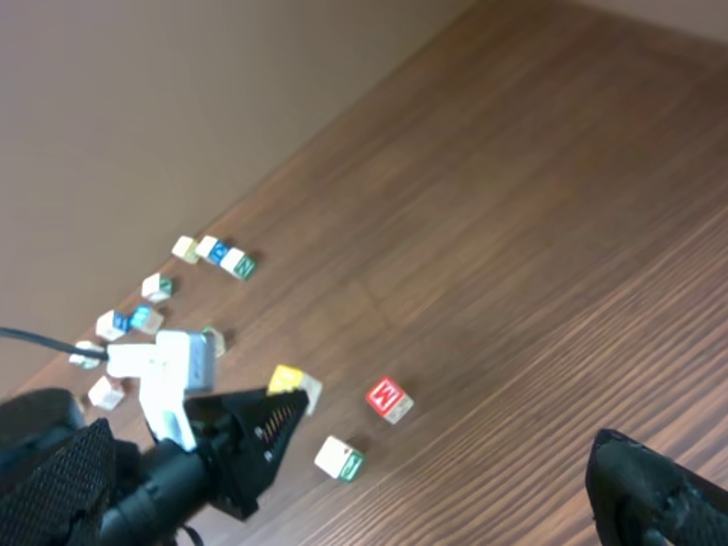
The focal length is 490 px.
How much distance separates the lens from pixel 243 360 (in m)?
0.624

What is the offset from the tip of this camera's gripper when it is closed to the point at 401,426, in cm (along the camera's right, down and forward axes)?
(4.0, 11.9, 39.8)

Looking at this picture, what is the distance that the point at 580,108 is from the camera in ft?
1.987

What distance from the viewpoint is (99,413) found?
68.6cm

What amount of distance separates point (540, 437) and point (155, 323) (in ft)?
1.807

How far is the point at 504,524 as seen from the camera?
412 mm

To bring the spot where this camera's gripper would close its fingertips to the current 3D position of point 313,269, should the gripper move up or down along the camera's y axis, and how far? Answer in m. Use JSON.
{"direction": "up", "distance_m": 0.040}

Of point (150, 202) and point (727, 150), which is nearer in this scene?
point (727, 150)

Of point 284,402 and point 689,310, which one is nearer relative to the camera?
point 284,402

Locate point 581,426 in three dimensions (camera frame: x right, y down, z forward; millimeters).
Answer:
(187, 132, 426)

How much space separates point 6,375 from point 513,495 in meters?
0.799

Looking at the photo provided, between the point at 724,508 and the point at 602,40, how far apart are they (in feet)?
2.378

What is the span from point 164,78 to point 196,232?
25.3 centimetres

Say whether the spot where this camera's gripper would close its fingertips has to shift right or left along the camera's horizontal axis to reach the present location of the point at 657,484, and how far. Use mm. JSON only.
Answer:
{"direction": "right", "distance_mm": 47}

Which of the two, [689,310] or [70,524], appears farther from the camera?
[689,310]

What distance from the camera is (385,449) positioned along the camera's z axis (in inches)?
19.19

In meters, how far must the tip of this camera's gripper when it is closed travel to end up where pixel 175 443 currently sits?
0.277

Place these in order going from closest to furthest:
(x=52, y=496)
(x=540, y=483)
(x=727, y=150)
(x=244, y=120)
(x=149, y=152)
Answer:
(x=52, y=496)
(x=540, y=483)
(x=727, y=150)
(x=149, y=152)
(x=244, y=120)

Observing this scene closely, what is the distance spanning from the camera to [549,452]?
1.396ft

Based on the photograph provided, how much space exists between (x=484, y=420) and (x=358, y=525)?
0.154 metres

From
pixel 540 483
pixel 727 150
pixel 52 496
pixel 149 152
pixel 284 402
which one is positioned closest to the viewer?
pixel 52 496

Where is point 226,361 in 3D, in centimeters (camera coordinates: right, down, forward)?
(-17.9, 11.6, 63.6)

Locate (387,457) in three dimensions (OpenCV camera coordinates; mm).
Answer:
(23, 181, 482)

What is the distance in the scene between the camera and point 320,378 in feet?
1.840

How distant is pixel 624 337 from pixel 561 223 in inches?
5.60

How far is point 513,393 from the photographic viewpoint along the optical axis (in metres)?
0.463

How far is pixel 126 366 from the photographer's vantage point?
13.56 inches
